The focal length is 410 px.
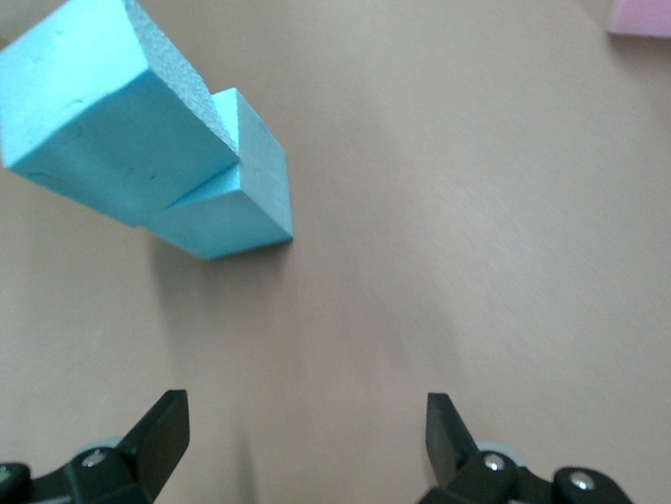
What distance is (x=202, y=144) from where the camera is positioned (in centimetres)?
17.2

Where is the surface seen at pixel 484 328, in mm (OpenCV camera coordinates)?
(71, 36, 197)

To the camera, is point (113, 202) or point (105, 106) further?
point (113, 202)

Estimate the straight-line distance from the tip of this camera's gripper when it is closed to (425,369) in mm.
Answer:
64

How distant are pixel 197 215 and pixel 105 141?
0.060 m

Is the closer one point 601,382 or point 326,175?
point 601,382

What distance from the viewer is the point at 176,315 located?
248 mm

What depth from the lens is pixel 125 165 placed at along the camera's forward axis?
161 mm

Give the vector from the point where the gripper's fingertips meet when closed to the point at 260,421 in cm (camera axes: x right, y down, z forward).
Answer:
(-3.0, 2.8, 4.9)

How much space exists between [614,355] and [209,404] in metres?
0.203

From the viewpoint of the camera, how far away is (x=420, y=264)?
0.708 feet

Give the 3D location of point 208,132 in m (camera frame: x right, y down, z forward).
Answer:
(-0.054, -0.050, 0.168)

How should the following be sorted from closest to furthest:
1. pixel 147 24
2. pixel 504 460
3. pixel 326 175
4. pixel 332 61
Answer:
pixel 504 460
pixel 147 24
pixel 326 175
pixel 332 61

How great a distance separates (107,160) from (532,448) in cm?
21.3

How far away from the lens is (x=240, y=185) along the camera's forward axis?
0.616 ft

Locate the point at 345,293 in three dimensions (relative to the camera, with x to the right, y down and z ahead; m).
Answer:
(0.004, 0.022, 0.222)

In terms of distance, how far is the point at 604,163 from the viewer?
205mm

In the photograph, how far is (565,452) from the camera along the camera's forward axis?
17.2 centimetres

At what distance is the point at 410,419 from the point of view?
193 mm

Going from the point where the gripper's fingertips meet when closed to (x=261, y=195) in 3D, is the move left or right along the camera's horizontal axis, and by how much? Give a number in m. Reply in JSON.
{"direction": "left", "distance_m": 0.029}

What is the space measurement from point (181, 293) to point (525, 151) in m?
0.216

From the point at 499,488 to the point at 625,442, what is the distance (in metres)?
0.112

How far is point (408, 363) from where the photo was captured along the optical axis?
0.201 metres

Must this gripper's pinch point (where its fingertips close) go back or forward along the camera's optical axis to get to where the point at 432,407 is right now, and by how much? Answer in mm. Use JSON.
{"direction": "back", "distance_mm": 26}

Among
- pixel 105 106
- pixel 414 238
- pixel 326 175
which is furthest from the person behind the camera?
pixel 326 175

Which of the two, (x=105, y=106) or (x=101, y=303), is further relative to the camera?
(x=101, y=303)

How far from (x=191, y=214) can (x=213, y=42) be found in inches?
7.11
